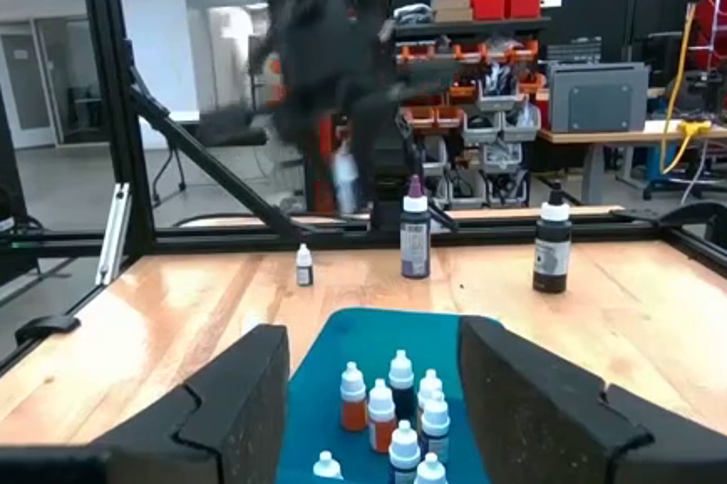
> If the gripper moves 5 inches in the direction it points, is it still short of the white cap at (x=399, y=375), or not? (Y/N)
Y
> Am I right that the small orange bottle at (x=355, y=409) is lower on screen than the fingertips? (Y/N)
Y
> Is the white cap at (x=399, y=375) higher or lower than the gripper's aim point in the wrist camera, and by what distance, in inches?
6.6 inches down
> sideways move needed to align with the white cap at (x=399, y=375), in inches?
1.6 inches right
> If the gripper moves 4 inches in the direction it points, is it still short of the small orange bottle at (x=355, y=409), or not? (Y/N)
Y
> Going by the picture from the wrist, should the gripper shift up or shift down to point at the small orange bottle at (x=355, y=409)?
down
